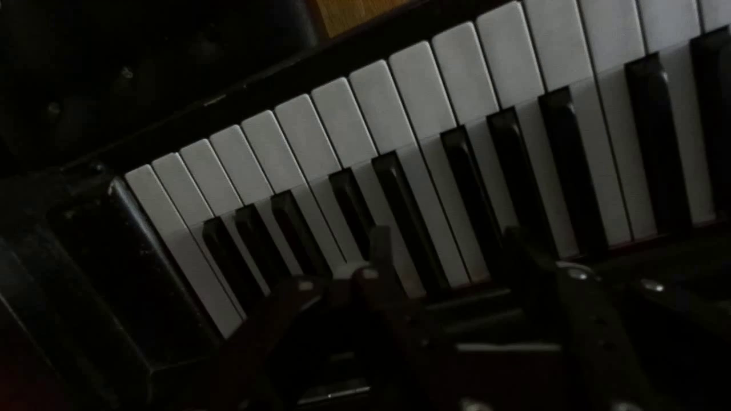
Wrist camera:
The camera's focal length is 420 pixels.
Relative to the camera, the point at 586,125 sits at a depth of 22 cm.
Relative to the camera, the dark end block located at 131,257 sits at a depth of 29 cm.
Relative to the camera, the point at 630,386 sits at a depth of 7 cm.
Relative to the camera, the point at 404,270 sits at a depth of 26 cm.
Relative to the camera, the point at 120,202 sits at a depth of 28 cm.
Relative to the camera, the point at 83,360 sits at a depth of 29 cm.
